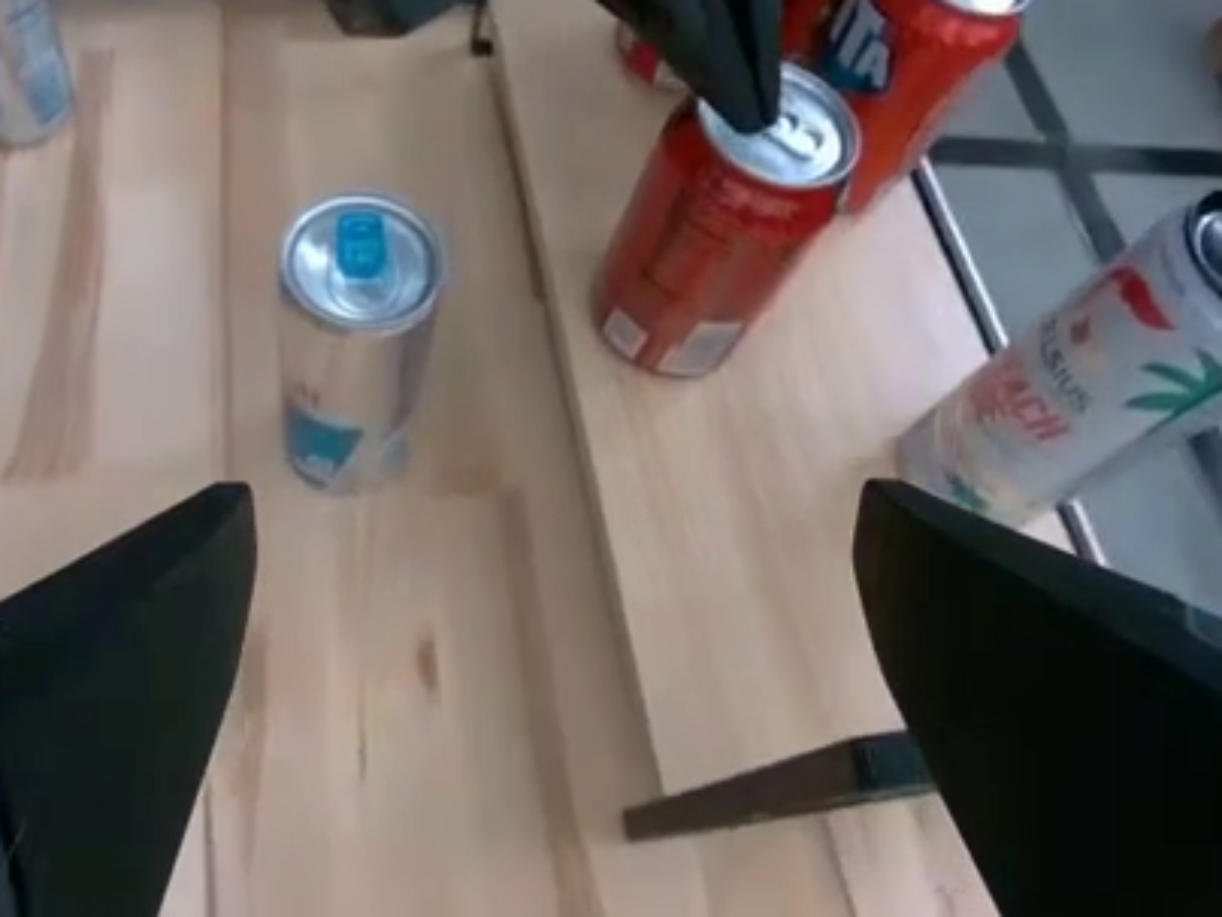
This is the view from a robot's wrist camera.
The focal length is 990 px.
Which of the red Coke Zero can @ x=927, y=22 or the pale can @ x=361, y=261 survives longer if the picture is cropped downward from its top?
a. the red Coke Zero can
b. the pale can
b

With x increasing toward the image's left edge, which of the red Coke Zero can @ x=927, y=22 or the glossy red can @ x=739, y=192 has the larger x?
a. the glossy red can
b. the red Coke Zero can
a

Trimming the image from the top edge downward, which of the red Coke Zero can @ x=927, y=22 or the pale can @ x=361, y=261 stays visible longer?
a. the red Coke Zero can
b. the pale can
b

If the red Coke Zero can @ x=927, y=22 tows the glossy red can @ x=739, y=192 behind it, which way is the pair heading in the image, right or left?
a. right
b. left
a

